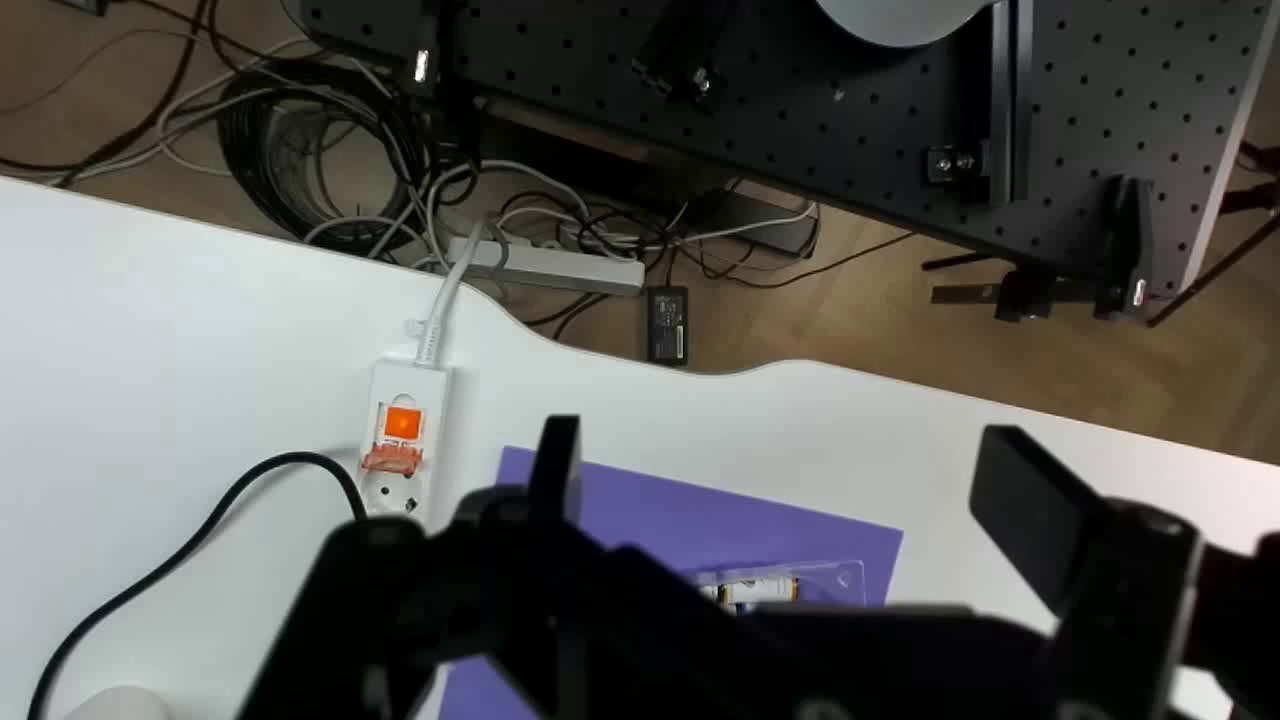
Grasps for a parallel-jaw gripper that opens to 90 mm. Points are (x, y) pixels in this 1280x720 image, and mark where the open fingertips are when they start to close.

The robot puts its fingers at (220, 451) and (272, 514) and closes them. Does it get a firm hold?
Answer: Yes

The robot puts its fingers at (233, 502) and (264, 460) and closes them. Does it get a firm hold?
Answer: No

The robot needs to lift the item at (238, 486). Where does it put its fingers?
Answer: [[235, 458], [261, 504]]

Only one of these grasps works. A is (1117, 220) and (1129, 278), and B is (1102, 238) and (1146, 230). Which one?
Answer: B

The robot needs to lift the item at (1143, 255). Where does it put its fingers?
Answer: [[1089, 248], [1159, 245]]

